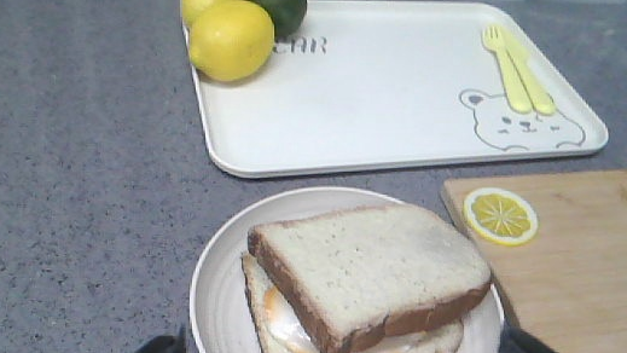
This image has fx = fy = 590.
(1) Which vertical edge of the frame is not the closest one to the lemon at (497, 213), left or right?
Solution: Left.
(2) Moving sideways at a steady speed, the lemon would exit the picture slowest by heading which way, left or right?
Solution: Left.
